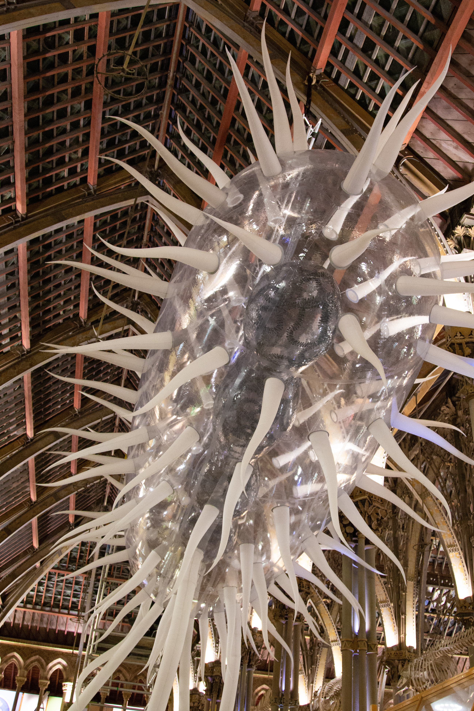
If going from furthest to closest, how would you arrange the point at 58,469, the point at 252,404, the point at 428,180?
the point at 58,469 → the point at 428,180 → the point at 252,404

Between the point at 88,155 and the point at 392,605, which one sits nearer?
the point at 88,155

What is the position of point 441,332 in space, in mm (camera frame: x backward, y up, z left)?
(-9077, 303, -2649)

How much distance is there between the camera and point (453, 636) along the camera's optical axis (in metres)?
17.2

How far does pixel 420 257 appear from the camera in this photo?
1.74 m

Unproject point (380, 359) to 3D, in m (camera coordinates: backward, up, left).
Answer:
(-1.70, -0.01, -0.35)

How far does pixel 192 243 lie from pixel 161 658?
1.02 metres

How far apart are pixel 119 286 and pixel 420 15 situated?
1220 centimetres

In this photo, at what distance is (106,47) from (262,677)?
107 ft

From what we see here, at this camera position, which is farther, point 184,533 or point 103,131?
point 103,131

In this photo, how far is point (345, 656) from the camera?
11.2 meters

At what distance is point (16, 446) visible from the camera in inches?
851

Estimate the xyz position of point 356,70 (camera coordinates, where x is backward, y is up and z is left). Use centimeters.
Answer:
(-1002, 405, -170)

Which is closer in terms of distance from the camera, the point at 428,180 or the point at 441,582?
the point at 428,180

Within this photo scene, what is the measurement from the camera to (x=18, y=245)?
1451 centimetres

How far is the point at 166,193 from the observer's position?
1810mm

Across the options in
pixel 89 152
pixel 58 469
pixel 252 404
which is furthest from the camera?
pixel 58 469

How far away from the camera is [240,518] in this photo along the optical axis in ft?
5.52

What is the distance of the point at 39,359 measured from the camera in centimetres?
1805

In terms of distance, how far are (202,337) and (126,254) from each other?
0.27 m

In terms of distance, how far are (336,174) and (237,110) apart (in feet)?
39.2

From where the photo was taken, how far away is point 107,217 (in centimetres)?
1727

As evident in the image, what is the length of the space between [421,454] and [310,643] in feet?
47.1
